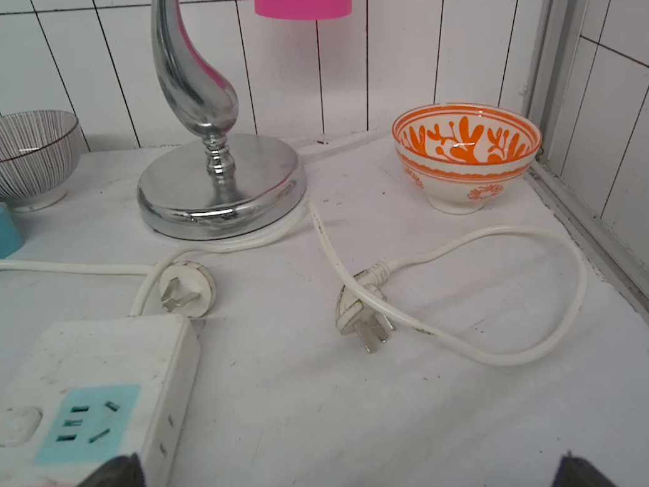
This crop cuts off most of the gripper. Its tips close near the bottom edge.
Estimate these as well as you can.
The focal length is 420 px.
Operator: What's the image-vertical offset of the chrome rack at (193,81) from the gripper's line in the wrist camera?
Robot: The end-effector-frame vertical offset from the gripper line to the chrome rack at (193,81) comes out to 4.8 centimetres up.
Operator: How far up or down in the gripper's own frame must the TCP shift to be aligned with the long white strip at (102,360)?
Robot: The up/down move of the end effector in its own frame that lines it up with the long white strip at (102,360) is 5.7 centimetres down.
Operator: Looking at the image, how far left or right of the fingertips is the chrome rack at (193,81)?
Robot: Measured left/right from the fingertips, the chrome rack at (193,81) sits 12.0 centimetres to the left.
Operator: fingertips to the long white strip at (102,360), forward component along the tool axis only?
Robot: Moving straight along its axis, the tool tip reaches the level of the long white strip at (102,360) after 10.2 centimetres.
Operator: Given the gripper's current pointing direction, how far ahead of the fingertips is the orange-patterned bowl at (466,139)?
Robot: Along where the gripper points, the separation between its tips and the orange-patterned bowl at (466,139) is 30.7 centimetres.
